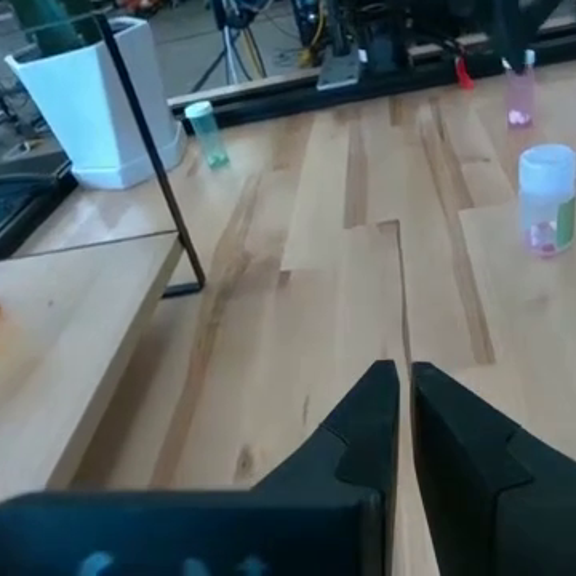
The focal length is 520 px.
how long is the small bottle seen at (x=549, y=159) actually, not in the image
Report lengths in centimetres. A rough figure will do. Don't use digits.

seven centimetres

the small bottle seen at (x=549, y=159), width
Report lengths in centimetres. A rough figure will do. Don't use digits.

three centimetres

